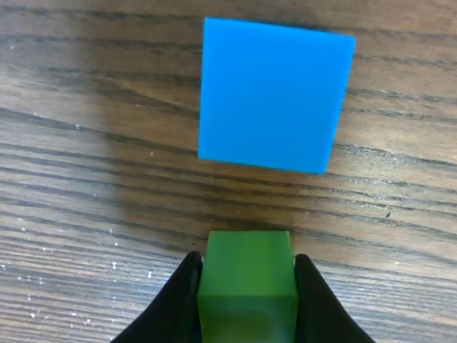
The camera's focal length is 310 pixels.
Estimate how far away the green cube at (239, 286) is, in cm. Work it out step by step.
Actual size ≈ 2.5 cm
Opposite edges: (199, 286), (296, 286)
Size in the image = 296 - 199 = 97 px
Depth = focal length × actual size / size in the image = 310 × 2.5 / 97 = 8.0 cm
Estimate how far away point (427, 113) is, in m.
0.083
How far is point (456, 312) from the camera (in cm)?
11.3
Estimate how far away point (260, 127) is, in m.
0.067
